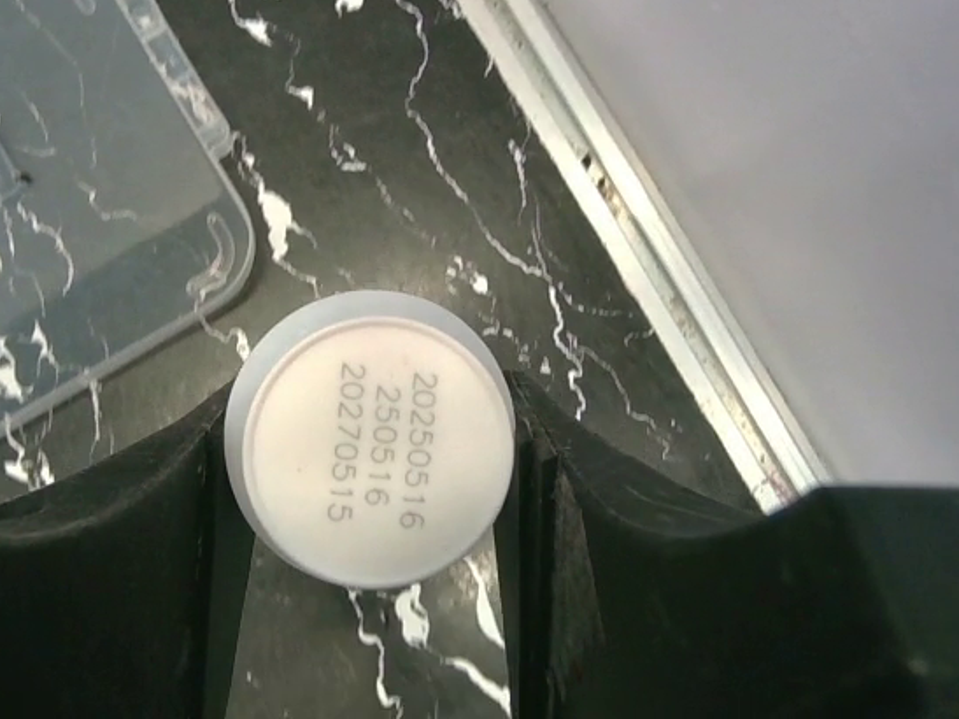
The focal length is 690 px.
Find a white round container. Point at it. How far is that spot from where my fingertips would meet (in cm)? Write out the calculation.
Where the fingertips would meet: pixel (382, 382), depth ~ 14.9 cm
White round container: pixel (370, 435), depth ~ 9.8 cm
Ahead = object depth - fingertip depth = 9.8 - 14.9 = -5.1 cm
Right of the fingertips ~ 0.1 cm
Down from the fingertips ~ 0.2 cm
Straight-line distance = sqrt(ahead**2 + right**2 + down**2) = sqrt((-5.1)**2 + 0.1**2 + 0.2**2) = 5.1 cm
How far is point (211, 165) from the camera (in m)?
0.275
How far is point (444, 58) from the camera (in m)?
0.286
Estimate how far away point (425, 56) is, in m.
0.286
